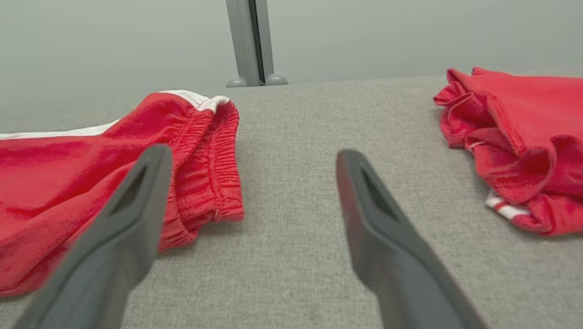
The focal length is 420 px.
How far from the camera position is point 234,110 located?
0.29 meters

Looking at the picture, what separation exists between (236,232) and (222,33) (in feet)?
1.68

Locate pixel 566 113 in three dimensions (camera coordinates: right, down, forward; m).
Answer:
(0.176, -0.033, 0.279)

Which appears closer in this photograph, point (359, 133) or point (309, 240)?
point (309, 240)

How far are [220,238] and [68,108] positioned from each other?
29.4 cm

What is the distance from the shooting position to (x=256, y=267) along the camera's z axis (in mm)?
230

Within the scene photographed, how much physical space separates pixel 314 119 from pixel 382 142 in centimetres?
6.6

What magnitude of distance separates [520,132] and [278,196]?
0.14 metres

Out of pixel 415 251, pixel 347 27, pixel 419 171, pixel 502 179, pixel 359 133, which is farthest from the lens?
pixel 347 27

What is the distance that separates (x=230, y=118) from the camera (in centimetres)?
28.6

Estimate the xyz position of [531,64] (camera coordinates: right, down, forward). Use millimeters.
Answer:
(382, -161, 685)

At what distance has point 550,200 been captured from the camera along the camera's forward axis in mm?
234

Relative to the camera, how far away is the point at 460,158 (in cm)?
29.3

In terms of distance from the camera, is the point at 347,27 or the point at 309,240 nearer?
the point at 309,240

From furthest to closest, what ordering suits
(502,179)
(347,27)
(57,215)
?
1. (347,27)
2. (502,179)
3. (57,215)

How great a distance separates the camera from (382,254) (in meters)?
0.08

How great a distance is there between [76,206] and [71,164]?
73 mm

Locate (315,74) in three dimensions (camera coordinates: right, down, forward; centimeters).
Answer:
(4.0, -15.7, 72.1)

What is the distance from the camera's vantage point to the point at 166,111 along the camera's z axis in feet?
0.91

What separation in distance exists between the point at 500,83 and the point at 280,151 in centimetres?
17.5

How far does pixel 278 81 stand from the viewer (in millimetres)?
720

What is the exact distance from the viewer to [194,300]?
0.707 feet

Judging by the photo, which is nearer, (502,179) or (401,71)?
(502,179)
